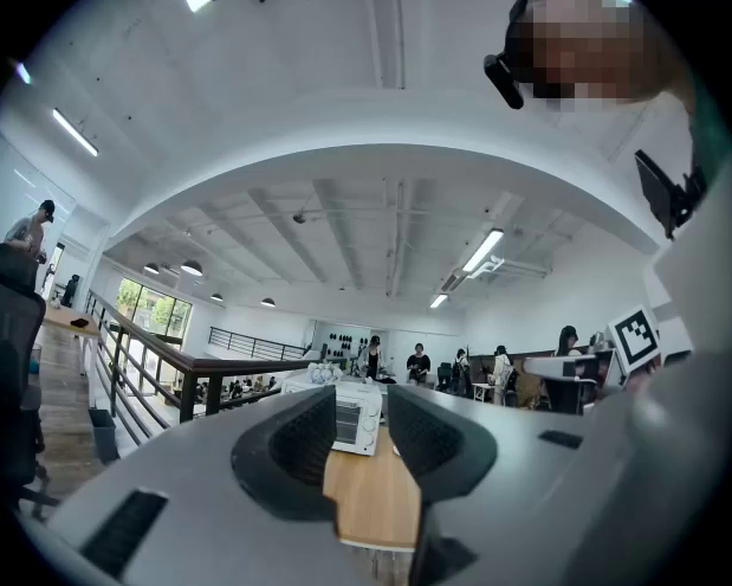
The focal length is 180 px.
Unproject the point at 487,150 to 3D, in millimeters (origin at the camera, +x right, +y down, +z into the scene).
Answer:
(654, -762, 712)

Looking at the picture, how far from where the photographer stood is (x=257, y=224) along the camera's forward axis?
400.8cm

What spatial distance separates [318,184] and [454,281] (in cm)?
322.8

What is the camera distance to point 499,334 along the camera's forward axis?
4101 millimetres

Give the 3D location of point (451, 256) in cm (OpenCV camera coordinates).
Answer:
(199.4, -86.6, 395.0)

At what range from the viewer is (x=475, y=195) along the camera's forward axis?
2.349 meters

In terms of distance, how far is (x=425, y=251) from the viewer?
401.8 cm

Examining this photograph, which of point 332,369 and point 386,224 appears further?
point 386,224

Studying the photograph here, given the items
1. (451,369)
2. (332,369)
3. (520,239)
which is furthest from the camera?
(451,369)

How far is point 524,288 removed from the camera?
3407 millimetres

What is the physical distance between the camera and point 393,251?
3.931 metres

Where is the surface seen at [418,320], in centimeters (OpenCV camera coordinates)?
(190.4, 99.1, 636.4)

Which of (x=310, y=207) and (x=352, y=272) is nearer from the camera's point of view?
(x=310, y=207)

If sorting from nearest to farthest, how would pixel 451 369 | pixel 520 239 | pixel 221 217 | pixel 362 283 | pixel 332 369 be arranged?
1. pixel 332 369
2. pixel 520 239
3. pixel 221 217
4. pixel 451 369
5. pixel 362 283

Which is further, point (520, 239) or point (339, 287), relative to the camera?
point (339, 287)

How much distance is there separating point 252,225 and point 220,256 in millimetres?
2316

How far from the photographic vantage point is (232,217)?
12.190 ft

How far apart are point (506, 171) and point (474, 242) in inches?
108.02

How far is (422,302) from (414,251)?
9.625ft

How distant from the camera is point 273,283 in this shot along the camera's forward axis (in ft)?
22.409

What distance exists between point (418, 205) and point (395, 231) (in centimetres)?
62.5

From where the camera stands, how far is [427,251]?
4.003 m

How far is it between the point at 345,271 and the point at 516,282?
5.078 metres
